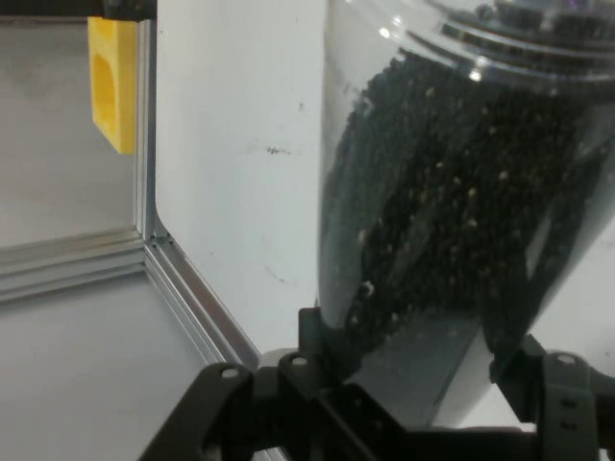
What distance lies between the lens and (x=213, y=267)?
0.644 metres

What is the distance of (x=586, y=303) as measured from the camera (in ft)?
0.911

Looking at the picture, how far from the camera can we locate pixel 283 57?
1.494 feet

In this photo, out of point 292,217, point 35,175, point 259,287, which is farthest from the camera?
point 35,175

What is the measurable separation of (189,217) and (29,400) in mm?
290

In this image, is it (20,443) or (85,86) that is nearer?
(20,443)

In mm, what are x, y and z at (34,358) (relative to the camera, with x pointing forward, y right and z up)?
(744, -347, -164)

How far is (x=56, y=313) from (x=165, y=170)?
0.919ft

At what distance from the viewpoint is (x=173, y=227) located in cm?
72.1

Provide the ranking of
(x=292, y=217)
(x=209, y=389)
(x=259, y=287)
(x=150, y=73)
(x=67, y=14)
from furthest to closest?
(x=150, y=73)
(x=67, y=14)
(x=259, y=287)
(x=292, y=217)
(x=209, y=389)

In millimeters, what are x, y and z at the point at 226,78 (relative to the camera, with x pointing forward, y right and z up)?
(539, -75, 141)

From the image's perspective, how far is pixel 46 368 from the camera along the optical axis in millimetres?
735

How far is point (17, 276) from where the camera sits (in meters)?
0.809

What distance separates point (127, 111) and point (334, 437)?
31.94 inches

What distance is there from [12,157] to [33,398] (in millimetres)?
596

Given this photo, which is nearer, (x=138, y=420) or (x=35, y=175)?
(x=138, y=420)

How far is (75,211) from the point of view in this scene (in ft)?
3.403

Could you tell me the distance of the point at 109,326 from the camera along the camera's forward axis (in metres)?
0.813

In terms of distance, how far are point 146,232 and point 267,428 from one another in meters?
0.813

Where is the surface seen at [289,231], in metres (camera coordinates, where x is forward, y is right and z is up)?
(0.496, -0.015, -0.002)

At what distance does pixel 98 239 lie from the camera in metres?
0.893

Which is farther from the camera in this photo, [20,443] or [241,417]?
[20,443]

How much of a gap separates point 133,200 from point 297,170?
534 mm
